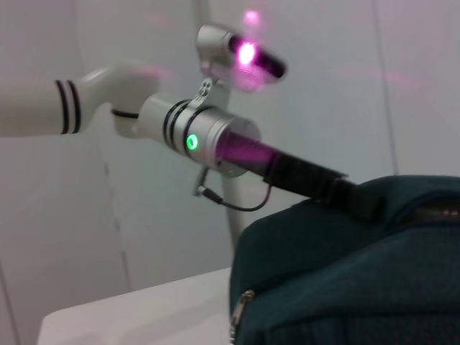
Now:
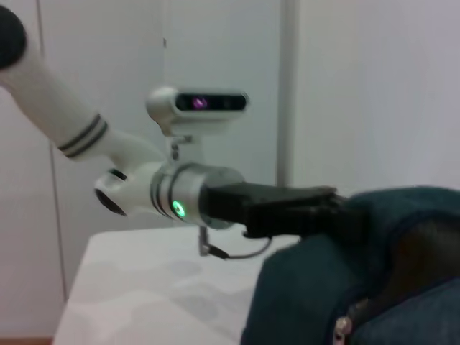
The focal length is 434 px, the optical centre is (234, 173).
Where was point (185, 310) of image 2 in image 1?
out of view
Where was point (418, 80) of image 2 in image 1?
[339, 108]
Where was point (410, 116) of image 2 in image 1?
[338, 141]
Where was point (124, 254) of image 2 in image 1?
[79, 328]
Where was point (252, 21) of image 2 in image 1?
[180, 76]
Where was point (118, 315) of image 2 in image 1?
out of view
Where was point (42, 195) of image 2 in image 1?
out of view
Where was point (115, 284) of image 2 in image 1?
out of view
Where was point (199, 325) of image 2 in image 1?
out of view
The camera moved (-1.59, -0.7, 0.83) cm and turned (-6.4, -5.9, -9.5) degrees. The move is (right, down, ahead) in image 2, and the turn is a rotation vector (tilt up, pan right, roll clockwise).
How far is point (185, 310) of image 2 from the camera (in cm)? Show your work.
Same point in image 1: out of view, so can't triangulate
Estimated depth ≈ 51.7 cm
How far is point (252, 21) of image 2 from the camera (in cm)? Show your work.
Same point in image 1: (180, 76)
Lens distortion: small
Corrected for the turn = (180, 76) rotated by (6.4, 5.9, 9.5) degrees = (245, 20)
Disparity in x = 245 - 252 = -7 px, too small to triangulate
Estimated depth ≈ 108.3 cm
